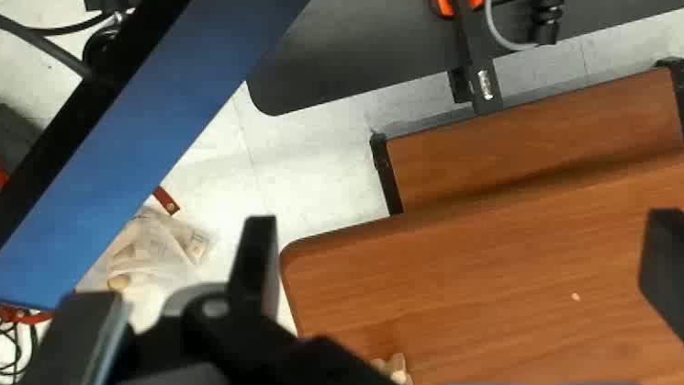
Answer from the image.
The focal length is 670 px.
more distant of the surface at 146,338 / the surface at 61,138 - the surface at 61,138
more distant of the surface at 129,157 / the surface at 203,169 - the surface at 203,169
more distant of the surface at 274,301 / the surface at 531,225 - the surface at 531,225
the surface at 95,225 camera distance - 23 cm
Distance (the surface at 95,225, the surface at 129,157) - 3 cm
